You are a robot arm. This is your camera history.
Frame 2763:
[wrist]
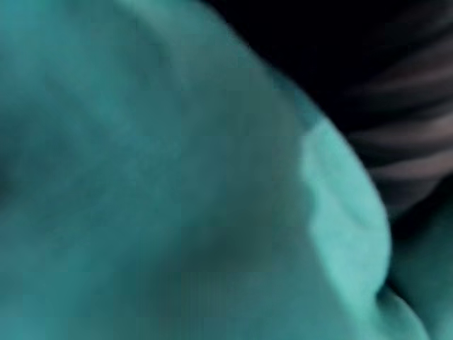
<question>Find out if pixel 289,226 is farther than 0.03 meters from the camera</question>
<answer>Yes</answer>
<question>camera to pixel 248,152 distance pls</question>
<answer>0.043 meters</answer>
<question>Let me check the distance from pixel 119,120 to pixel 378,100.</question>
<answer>0.077 meters</answer>
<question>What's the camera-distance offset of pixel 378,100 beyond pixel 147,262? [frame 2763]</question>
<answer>0.041 meters</answer>
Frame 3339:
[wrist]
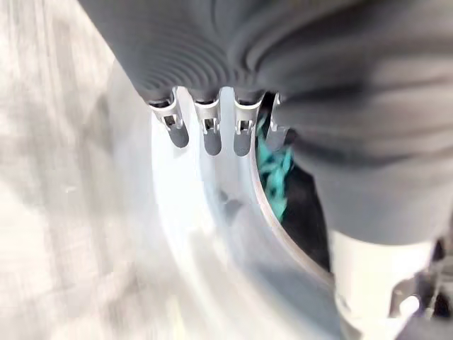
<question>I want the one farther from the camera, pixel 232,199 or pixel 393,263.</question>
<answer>Pixel 232,199</answer>
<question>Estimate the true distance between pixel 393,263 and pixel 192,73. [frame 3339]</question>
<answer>0.086 meters</answer>
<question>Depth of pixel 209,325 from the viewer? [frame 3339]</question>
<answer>0.183 meters</answer>
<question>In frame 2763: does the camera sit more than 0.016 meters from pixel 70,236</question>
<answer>Yes</answer>
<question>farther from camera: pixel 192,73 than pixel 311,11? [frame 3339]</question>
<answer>Yes</answer>
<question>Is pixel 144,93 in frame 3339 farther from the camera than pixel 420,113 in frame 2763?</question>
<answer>Yes</answer>
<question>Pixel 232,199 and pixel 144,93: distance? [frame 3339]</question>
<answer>0.133 meters</answer>
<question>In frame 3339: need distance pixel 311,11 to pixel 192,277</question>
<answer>0.204 meters</answer>
